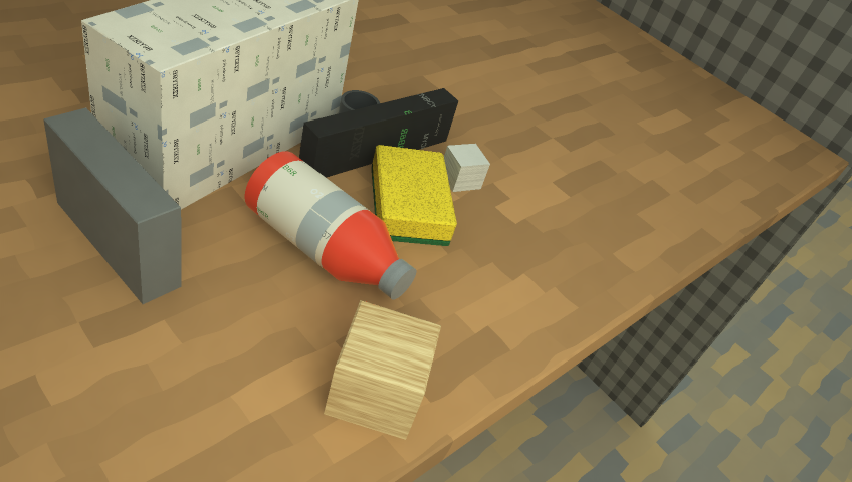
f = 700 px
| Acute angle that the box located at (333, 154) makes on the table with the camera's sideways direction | 39 degrees |
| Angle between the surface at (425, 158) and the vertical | 90 degrees |
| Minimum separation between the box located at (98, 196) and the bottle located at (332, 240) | 8.0 centimeters |
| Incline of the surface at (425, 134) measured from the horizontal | 90 degrees |
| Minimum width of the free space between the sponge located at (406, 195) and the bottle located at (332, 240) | 1.7 centimeters |
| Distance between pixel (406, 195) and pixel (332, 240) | 11.0 centimeters |
